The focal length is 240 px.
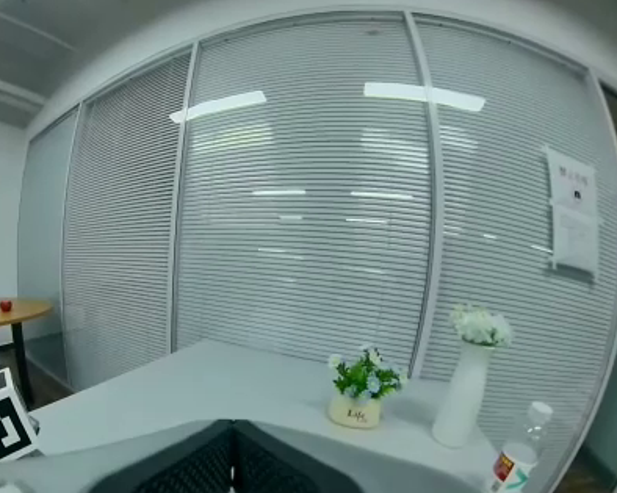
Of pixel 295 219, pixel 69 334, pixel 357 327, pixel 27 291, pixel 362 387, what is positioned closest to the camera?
pixel 362 387

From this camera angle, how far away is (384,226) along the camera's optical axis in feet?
3.115

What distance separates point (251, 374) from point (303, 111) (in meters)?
1.095

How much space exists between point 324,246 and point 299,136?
48.7 cm

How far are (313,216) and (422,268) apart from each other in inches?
18.05

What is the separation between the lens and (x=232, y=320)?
37.99 inches

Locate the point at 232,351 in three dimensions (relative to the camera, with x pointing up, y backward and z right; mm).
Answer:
(-420, -845, -292)

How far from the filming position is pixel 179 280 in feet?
3.342

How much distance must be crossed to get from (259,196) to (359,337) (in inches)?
28.06

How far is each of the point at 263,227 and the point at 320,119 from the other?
1.750 ft

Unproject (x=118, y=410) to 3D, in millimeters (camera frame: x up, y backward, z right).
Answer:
(-352, -315, -399)

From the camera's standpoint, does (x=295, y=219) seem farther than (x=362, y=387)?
Yes

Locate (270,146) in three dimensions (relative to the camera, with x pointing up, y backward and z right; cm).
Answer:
(45.0, -104.4, -15.2)

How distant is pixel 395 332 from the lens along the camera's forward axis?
0.893m

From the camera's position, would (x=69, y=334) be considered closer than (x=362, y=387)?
No

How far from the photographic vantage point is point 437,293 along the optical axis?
0.889m

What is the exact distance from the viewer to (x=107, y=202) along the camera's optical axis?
1133 millimetres

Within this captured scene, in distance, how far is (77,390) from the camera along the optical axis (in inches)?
39.94

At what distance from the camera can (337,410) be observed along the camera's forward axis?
48.3cm

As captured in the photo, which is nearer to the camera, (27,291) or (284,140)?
(284,140)

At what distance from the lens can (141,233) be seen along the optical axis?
1.071 m

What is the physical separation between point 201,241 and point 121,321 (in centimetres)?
73.4

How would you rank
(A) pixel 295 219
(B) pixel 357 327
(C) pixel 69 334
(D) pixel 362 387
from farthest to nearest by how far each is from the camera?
(C) pixel 69 334
(A) pixel 295 219
(B) pixel 357 327
(D) pixel 362 387
